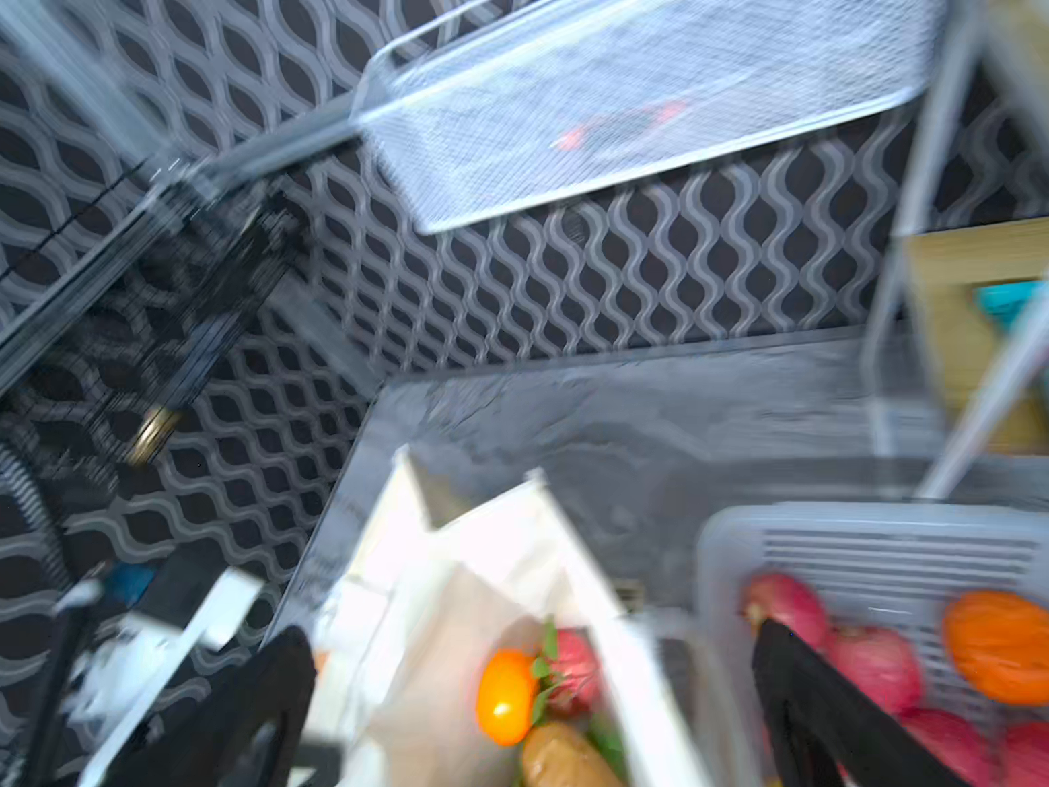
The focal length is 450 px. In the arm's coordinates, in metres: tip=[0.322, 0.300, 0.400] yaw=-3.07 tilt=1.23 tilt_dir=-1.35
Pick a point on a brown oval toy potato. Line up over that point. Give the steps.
Brown oval toy potato: at (568, 778)
Spot straight below the gripper: (662, 743)
Gap right in the image ~ -0.089 m
Gap up in the image ~ -0.001 m
Image right, in the arm's axes = (cos(yaw), sin(yaw)) = (cos(-3.07), sin(-3.07)) = (-0.997, -0.072)
Image up, in the arm's axes = (-sin(yaw), cos(yaw)) = (0.072, -0.997)
Move = gap right * image right + gap up * image up = -0.089 * (-0.997, -0.072) + (-0.001) * (0.072, -0.997) = (0.089, 0.007) m
New position = tip + move = (0.322, 0.300) + (0.089, 0.007) = (0.411, 0.307) m
Length of the move = sqrt(0.089**2 + 0.007**2) = 0.089 m
Lined up already (within 0.02 m)? 0.089 >= 0.02, so no
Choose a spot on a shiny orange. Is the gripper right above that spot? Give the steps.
Shiny orange: at (1012, 646)
Spot straight below the gripper: (662, 743)
Gap right in the image ~ 0.211 m
Gap up in the image ~ 0.057 m
Image right, in the arm's axes = (cos(yaw), sin(yaw)) = (cos(-3.07), sin(-3.07)) = (-0.997, -0.072)
Image up, in the arm's axes = (-sin(yaw), cos(yaw)) = (0.072, -0.997)
Move = gap right * image right + gap up * image up = 0.211 * (-0.997, -0.072) + 0.057 * (0.072, -0.997) = (-0.206, -0.072) m
New position = tip + move = (0.322, 0.300) + (-0.206, -0.072) = (0.116, 0.228) m
Length of the move = sqrt((-0.206)**2 + (-0.072)**2) = 0.218 m
Lined up (within 0.02 m)? 0.218 >= 0.02, so no
